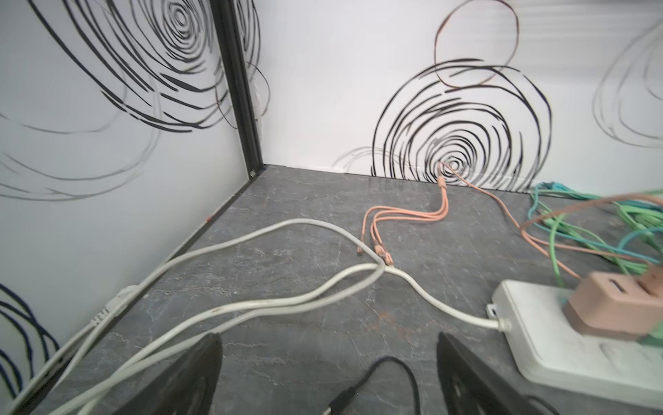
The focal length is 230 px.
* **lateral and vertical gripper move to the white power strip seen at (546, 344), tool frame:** 17.6 centimeters right; 8.5 centimeters down
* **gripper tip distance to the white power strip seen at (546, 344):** 20.4 centimeters
